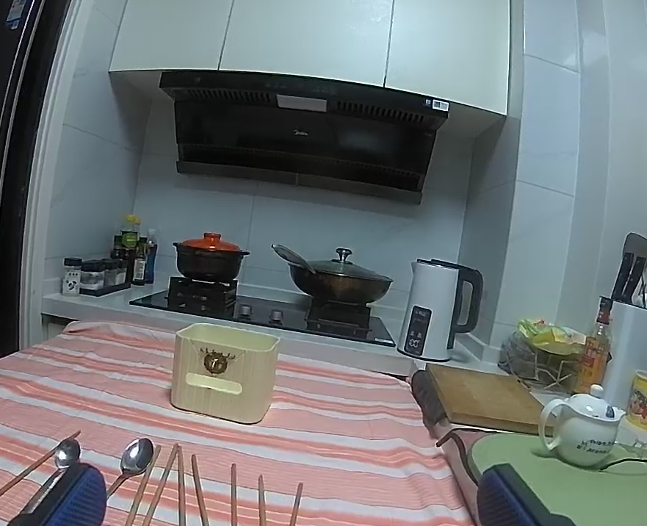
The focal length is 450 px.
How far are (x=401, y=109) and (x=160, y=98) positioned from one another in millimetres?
956

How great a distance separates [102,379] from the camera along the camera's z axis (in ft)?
2.44

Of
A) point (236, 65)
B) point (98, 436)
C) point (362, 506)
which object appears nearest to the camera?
point (362, 506)

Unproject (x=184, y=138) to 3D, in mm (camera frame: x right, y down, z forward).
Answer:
(-480, -453, 1508)

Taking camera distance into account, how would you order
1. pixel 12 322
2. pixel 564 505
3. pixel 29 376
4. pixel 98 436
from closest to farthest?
pixel 564 505 < pixel 98 436 < pixel 29 376 < pixel 12 322

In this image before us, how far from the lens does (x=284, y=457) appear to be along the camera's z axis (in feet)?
1.95

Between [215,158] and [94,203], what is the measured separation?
45.2cm

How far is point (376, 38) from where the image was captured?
1.26 m

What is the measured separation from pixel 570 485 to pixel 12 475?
26.94 inches

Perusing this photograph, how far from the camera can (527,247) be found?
116.0cm

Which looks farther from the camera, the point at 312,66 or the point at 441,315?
the point at 312,66

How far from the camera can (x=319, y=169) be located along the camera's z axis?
1.54m

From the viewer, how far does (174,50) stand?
127.3 centimetres

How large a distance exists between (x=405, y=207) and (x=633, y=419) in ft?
3.59

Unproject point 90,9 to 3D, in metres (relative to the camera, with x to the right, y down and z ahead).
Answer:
(-0.663, -0.790, 1.067)

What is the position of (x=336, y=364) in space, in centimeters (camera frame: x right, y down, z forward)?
(3.4, 24.7, 109.0)

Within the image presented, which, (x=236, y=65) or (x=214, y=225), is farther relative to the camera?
(x=214, y=225)

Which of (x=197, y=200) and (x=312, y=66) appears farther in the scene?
(x=197, y=200)

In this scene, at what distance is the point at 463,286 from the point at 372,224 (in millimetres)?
622

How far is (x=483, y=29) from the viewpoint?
1.25 metres

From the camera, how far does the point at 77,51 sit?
106.3 centimetres

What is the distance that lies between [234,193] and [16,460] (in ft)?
4.42

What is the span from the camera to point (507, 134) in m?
1.26
